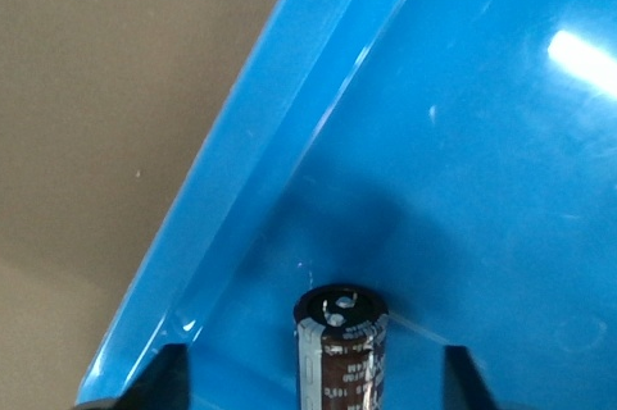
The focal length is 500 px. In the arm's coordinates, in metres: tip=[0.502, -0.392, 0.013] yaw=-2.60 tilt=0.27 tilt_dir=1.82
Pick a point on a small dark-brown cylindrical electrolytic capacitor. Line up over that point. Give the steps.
Small dark-brown cylindrical electrolytic capacitor: at (343, 364)
Going straight down, the gripper lands at: (315, 379)
Offset right in the image ≈ 0.011 m
Offset up in the image ≈ 0.017 m
Image right, in the arm's axes = (cos(yaw), sin(yaw)) = (cos(-2.60), sin(-2.60)) = (-0.857, -0.516)
Image up, in the arm's axes = (-sin(yaw), cos(yaw)) = (0.516, -0.857)
Move = offset right × image right + offset up × image up = 0.011 × (-0.857, -0.516) + 0.017 × (0.516, -0.857) = (-0.001, -0.020) m
Goal = tip + move = (0.502, -0.392) + (-0.001, -0.020) = (0.501, -0.412) m
Length of the move = √((-0.001)² + (-0.020)²) = 0.02002 m
Lined up to begin with (within 0.02 m)? 0.02002 ≥ 0.02, so no
